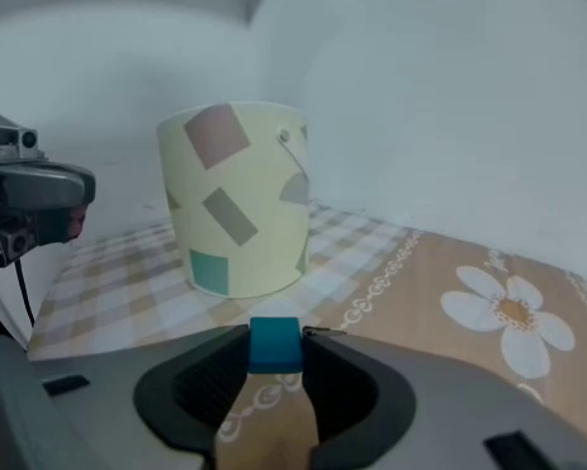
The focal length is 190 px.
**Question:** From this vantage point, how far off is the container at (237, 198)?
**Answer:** 15.8 cm.

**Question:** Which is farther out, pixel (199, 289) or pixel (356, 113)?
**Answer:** Pixel (356, 113).

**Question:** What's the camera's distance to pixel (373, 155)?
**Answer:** 40.0 cm.

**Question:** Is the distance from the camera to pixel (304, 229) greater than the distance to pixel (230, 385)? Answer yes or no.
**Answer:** Yes.

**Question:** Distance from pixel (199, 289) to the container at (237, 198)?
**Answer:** 12.1 cm.

